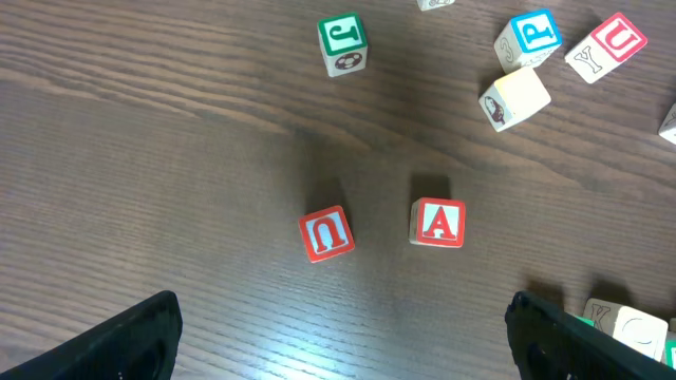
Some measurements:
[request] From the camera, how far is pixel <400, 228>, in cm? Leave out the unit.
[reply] 25.2
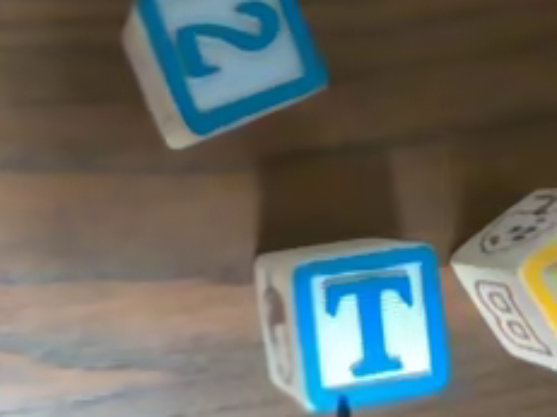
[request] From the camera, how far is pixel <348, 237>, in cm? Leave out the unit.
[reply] 18.9
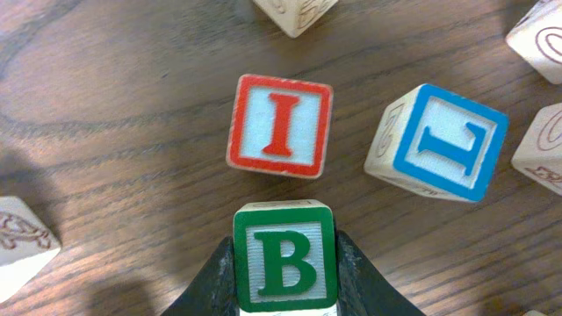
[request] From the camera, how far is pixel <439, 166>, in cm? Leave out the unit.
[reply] 8.7
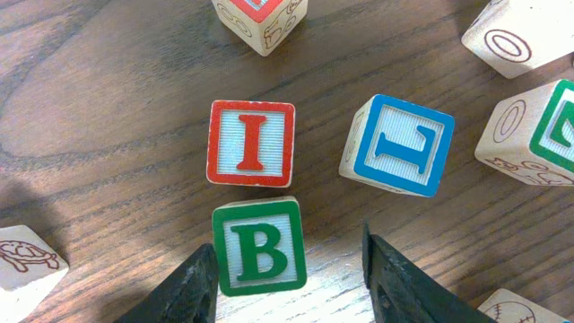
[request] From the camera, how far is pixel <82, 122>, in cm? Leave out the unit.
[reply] 13.3
